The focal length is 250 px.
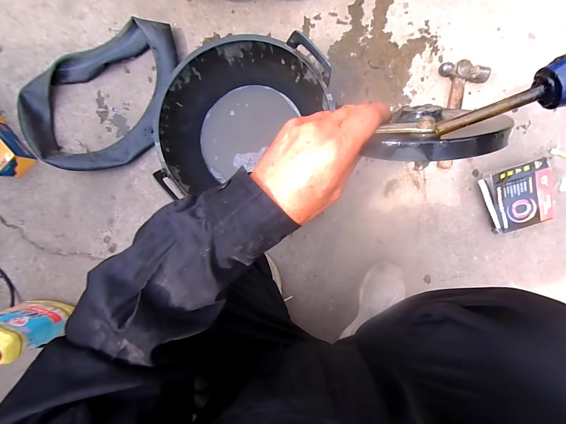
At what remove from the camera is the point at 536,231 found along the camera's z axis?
620 mm

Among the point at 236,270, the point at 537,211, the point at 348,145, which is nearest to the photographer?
the point at 348,145

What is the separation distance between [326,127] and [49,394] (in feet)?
0.919

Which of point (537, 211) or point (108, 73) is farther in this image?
point (108, 73)

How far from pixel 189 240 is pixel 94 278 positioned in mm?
87

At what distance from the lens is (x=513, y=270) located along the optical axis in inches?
24.58

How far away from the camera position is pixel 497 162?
2.034ft

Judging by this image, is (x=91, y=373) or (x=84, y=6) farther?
(x=84, y=6)

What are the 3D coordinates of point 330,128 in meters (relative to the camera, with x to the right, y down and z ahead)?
(0.037, -0.065, 0.196)

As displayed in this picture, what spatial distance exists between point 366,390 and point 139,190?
0.673m

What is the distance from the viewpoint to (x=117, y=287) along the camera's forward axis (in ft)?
0.676

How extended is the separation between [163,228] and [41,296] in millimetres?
761

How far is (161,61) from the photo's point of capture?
0.641m

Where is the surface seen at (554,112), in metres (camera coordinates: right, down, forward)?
(0.655, -0.241, 0.611)

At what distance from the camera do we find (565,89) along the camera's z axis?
145mm

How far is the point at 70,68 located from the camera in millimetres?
664

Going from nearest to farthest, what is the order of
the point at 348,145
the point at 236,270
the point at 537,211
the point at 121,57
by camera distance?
the point at 348,145, the point at 236,270, the point at 537,211, the point at 121,57

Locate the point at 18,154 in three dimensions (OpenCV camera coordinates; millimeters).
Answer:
(-695, -150, 665)

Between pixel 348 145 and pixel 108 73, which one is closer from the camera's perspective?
pixel 348 145

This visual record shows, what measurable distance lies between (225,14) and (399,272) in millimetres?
793

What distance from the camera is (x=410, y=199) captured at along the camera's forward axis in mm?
635

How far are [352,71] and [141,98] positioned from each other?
1.827 ft

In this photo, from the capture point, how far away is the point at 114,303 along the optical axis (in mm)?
199
